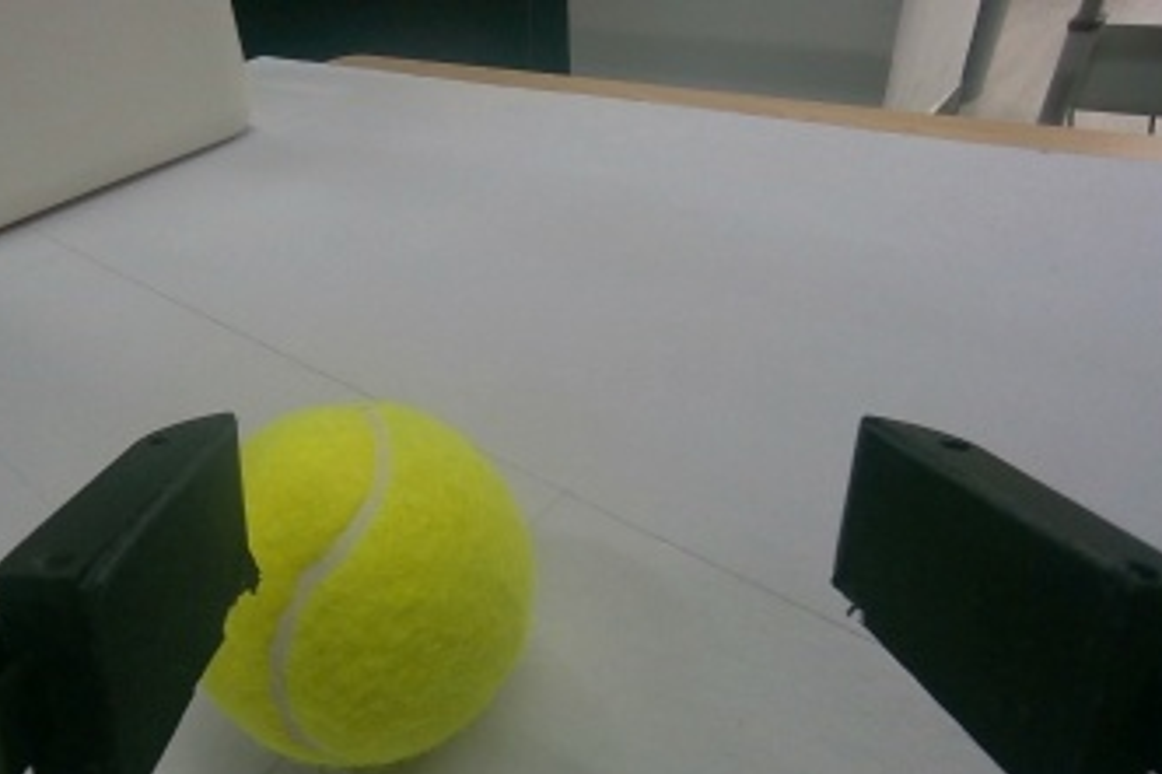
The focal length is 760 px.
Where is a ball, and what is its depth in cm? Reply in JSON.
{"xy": [369, 579], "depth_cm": 11.8}
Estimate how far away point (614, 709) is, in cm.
15.6
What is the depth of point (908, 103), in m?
1.652
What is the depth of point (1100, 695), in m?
0.065
